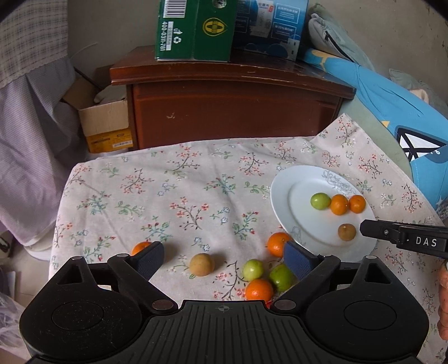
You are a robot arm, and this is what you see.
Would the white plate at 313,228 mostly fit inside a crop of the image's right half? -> yes
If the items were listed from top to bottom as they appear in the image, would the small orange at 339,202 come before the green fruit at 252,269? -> yes
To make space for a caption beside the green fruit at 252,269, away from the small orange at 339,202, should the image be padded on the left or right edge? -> left
